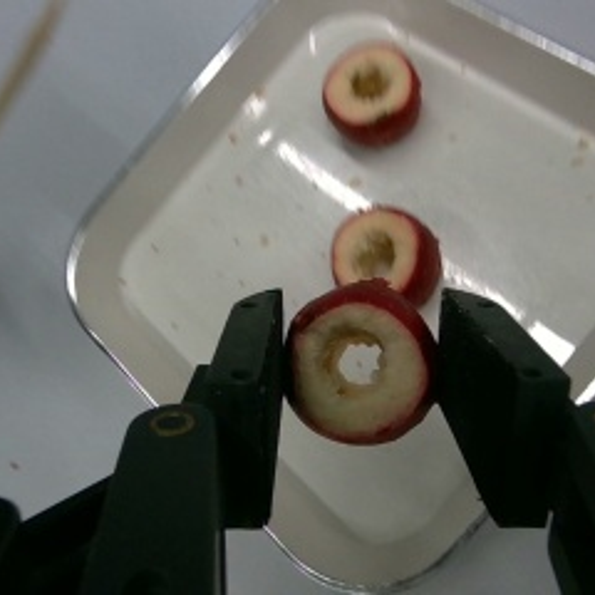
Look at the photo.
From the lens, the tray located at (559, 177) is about 154 millimetres away.
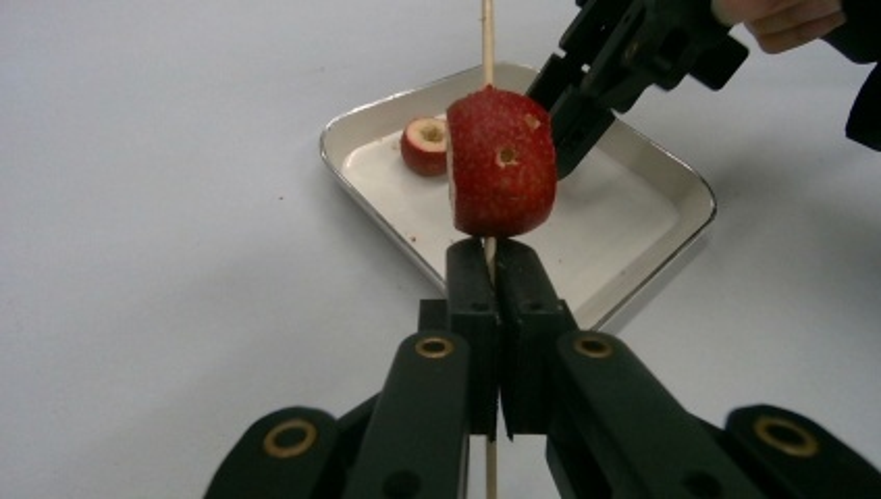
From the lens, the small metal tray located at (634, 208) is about 226 millimetres away.
